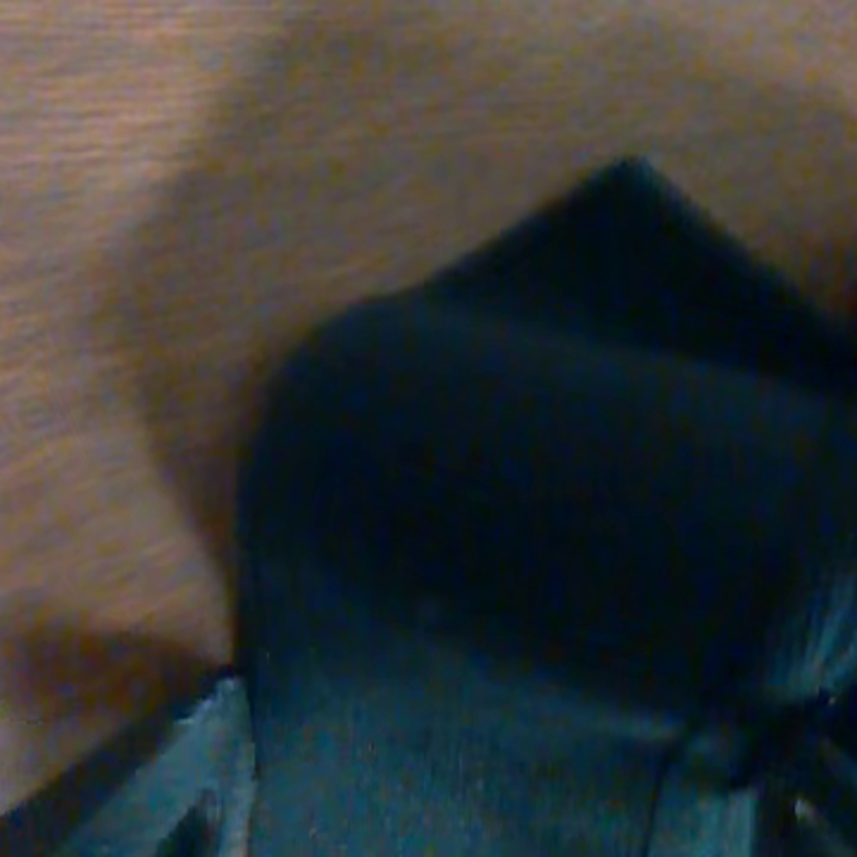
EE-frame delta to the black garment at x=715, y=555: right: 0.9 in; up: 1.0 in; back: 0.1 in
